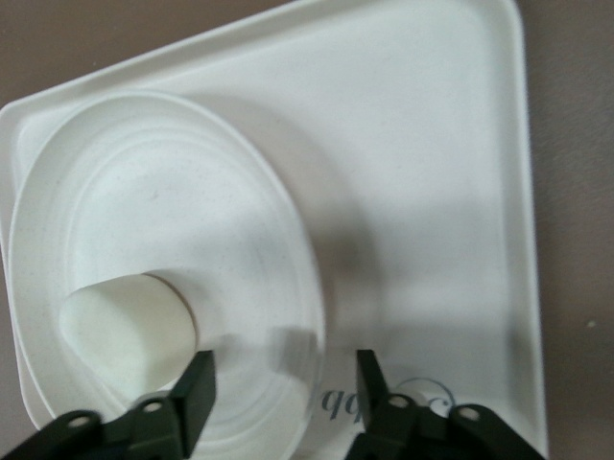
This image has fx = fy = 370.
**Need the left-right offset of the plate seen at 146,184 wrt the fingertips. Use m.**
Something like 0.076m to the left.

**The plate seen at 146,184: still ahead of the fingertips after they advance 0.06m in the direction they face?**
no

**Is it an upward or downward move in the gripper's image to point at the plate seen at 146,184?**
In the picture, up.

